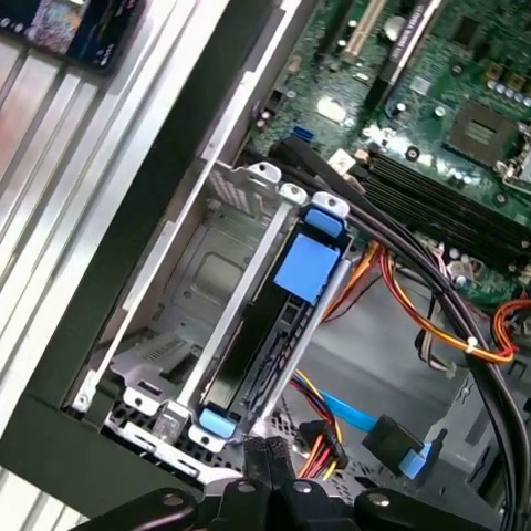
[request] From the middle of the image, which direction, right or left, should a sideways sweep go so that it reaches the border having never met the motherboard @ 458,102?
[reply] Left
[request] If a sideways scanning beam hits the small square chip @ 480,133 after the phone, is it travelling toward the left or right?
[reply] Right
[request] Suppose the small square chip @ 480,133 is rotated so it points at the phone. Does it then point right or left in the camera's view?
[reply] Left
